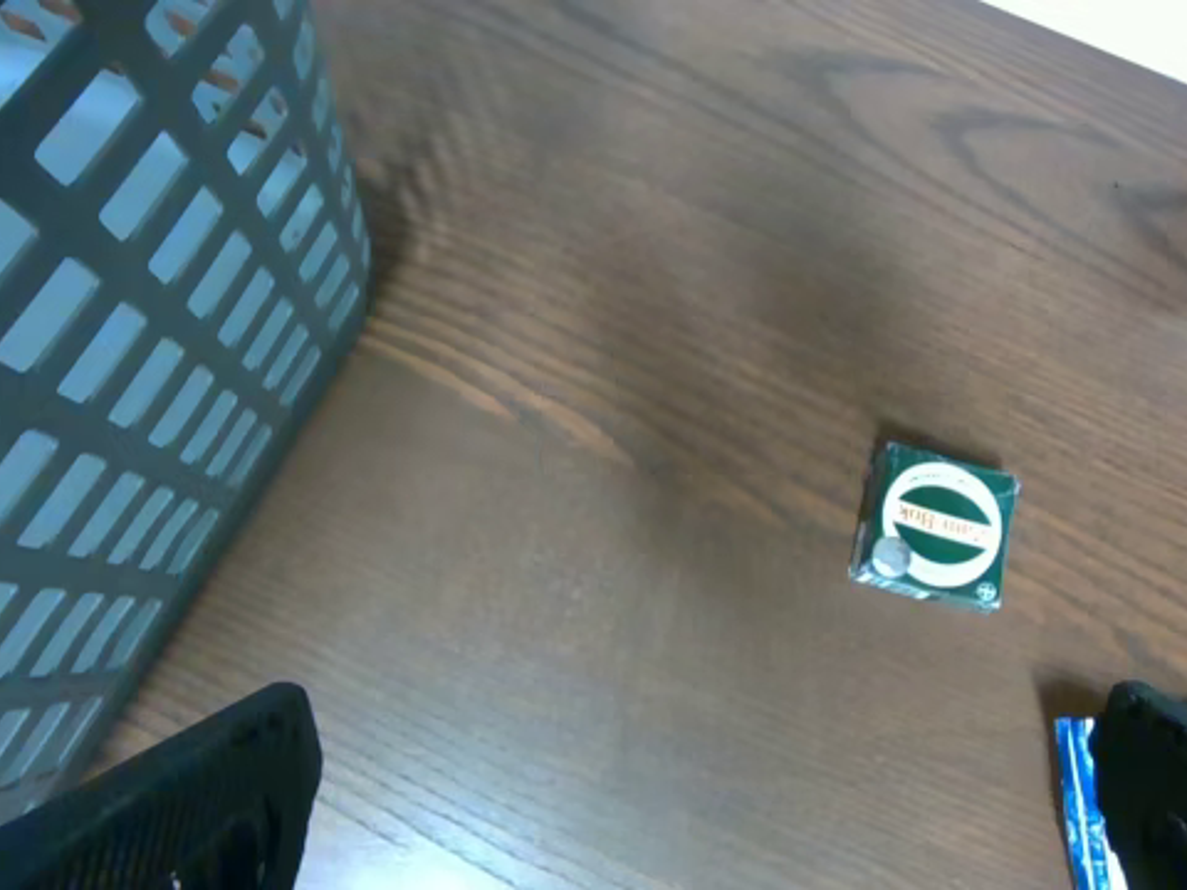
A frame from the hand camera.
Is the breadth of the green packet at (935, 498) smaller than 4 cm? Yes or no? No
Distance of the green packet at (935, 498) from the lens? 35.9 cm
